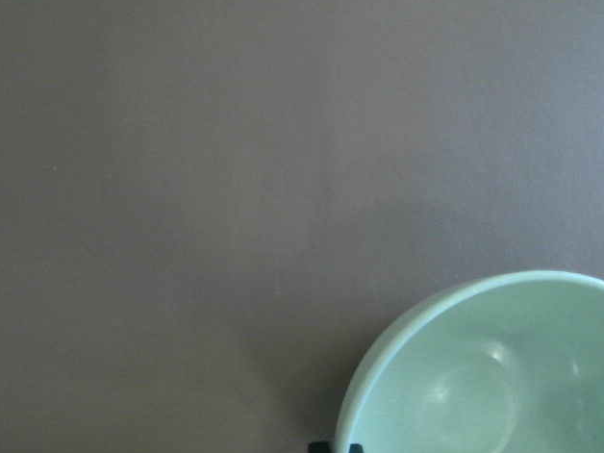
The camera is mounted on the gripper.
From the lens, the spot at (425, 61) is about 196 mm away.
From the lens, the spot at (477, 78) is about 199 mm away.
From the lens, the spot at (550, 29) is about 204 mm away.
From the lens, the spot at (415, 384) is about 188 mm away.
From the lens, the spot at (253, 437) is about 188 mm away.
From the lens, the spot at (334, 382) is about 192 mm away.
